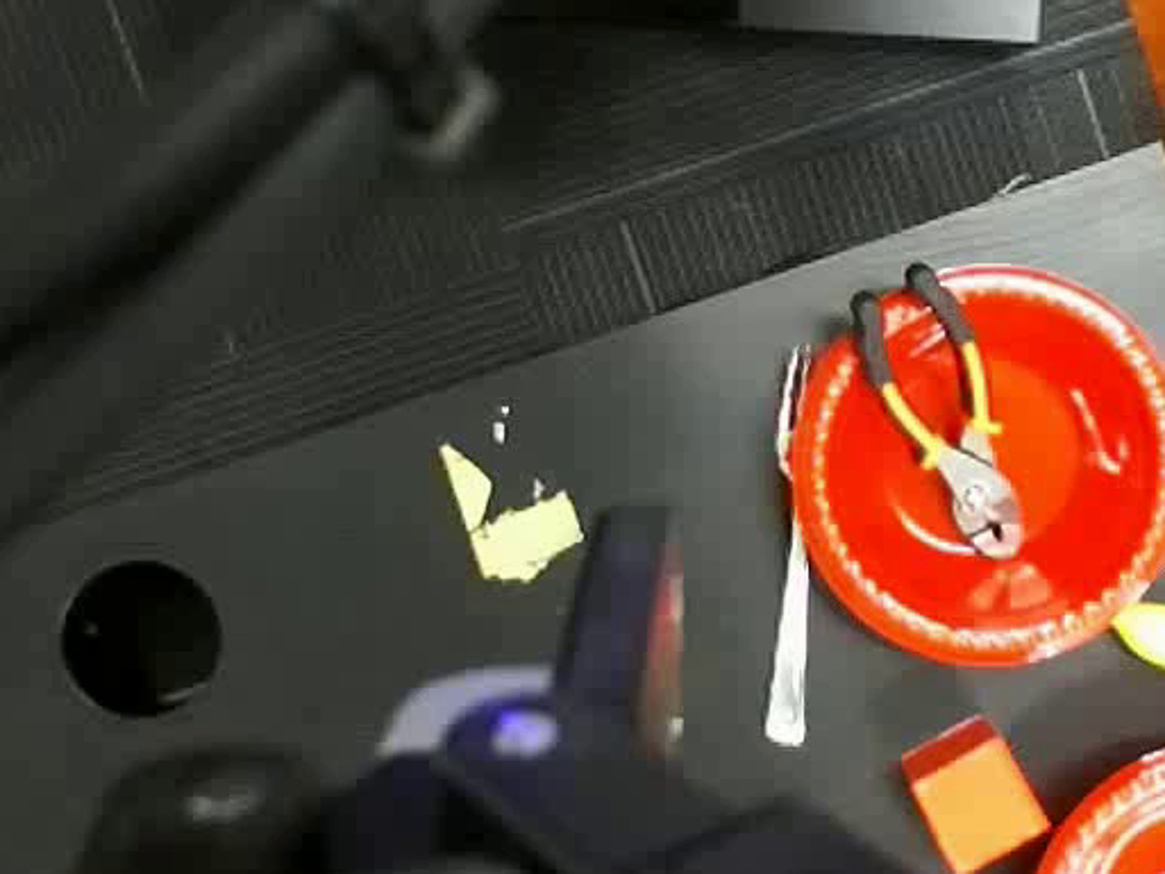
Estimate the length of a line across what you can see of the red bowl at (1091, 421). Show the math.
Physical size ≈ 18.0 cm
Opposite edges: (828, 584), (1158, 359)
Apparent size = √((1158 − 828)² + (584 − 359)²) = 399 px
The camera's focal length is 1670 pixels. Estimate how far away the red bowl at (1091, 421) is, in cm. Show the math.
Depth = focal length × physical size / apparent size = 1670 × 18.0 / 399 = 75.3 cm
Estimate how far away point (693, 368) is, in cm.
78.2
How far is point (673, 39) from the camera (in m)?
1.540
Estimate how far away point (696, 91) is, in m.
1.547
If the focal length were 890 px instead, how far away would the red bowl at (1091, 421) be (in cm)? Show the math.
Depth = focal length × physical size / apparent size = 890 × 18.0 / 399 = 40.2 cm
